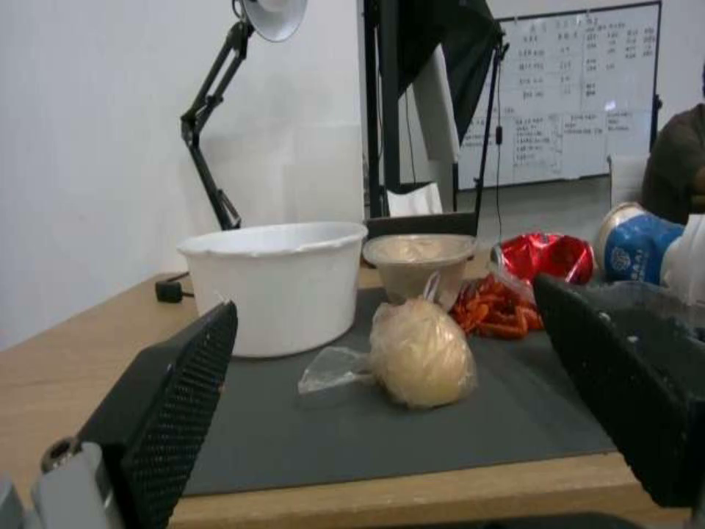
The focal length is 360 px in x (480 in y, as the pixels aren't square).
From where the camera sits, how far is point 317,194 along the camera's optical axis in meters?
0.76

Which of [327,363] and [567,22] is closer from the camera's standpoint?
[327,363]

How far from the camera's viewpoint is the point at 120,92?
74.7 centimetres

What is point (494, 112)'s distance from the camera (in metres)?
2.51

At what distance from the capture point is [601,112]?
8.305ft

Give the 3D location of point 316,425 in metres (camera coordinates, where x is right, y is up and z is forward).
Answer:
(-0.027, -0.086, 0.262)

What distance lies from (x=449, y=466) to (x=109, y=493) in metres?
0.19

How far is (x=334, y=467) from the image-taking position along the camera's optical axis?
0.22m

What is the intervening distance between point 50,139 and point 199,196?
0.32 meters

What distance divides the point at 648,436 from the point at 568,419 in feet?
0.67

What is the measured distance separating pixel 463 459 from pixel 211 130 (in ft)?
2.42

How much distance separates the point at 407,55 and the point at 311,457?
0.91 meters

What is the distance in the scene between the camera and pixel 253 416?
0.918 feet

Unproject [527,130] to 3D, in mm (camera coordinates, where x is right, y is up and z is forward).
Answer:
(1245, 745, 2536)

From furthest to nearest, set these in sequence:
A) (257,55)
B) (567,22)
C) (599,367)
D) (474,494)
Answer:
(567,22) > (257,55) > (474,494) > (599,367)

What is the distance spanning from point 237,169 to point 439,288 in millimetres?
553

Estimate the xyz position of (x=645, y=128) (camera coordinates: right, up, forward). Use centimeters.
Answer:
(212.0, 76.9, 255.9)

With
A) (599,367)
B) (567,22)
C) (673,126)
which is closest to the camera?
(599,367)

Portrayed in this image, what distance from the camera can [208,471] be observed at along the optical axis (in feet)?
0.74

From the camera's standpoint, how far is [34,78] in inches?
28.83

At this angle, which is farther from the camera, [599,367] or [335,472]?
[335,472]

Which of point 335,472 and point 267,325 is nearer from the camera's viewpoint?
point 335,472

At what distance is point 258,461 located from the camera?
0.23 meters
